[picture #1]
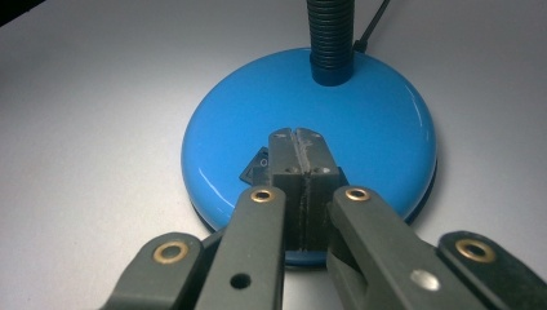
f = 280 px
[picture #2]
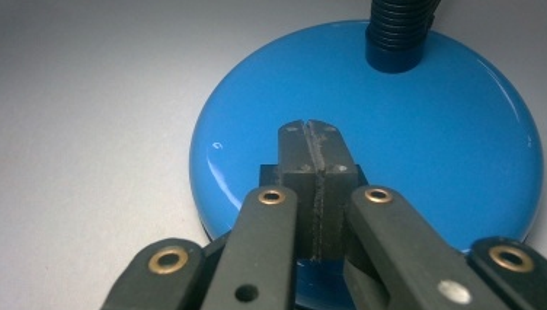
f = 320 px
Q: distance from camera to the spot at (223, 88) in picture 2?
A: 142 mm
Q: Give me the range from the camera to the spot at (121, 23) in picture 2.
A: 235 mm
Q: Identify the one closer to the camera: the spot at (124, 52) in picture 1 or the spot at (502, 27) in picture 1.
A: the spot at (502, 27) in picture 1
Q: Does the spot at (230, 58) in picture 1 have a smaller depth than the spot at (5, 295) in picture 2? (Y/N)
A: N
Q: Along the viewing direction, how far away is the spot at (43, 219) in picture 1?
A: 170 mm
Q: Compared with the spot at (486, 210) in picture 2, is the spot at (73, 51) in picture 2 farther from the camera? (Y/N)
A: Y
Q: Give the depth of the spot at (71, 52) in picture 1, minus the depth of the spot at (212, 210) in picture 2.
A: 171 mm
